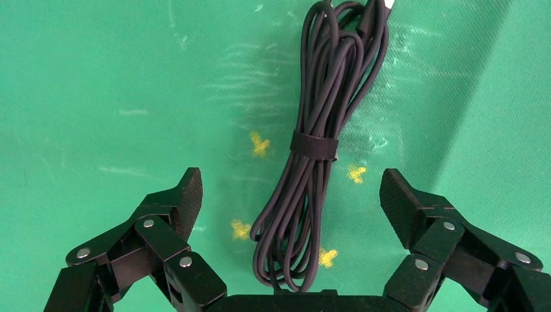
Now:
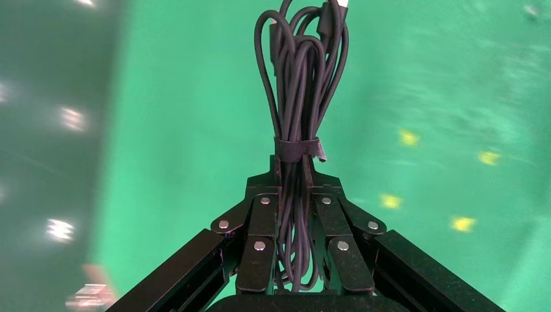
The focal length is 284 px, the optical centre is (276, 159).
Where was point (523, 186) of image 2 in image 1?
[373, 210]
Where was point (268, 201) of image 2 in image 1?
on the gripper
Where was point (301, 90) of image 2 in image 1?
moved
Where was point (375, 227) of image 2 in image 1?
on the gripper
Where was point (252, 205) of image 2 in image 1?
on the gripper
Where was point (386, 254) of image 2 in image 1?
on the gripper
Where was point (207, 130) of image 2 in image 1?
out of view
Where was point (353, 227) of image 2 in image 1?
on the gripper
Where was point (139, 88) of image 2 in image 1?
out of view
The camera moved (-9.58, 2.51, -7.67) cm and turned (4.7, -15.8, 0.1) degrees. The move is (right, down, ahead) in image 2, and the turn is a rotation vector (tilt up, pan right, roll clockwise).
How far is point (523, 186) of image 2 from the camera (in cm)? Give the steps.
In image 1: (373, 210)
Lens distortion: small
With the camera's turn undone = (373, 210) rotated by (-4.7, 15.8, -0.1) degrees = (476, 244)
Parallax in y = 244 - 186 = 58 px
Pixels from centre = 244 - 159 = 85 px
Depth = (focal length · move down - pixels from centre · move ahead) / parallax = (284 · 2.51 - 85 · (-7.67)) / 58 = (712.84 - (-651.95)) / 58 = 1364.79 / 58 = 23.5 cm
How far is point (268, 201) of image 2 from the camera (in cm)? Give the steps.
In image 1: it moves with the camera, so can't triangulate
Depth ≈ 12.2 cm
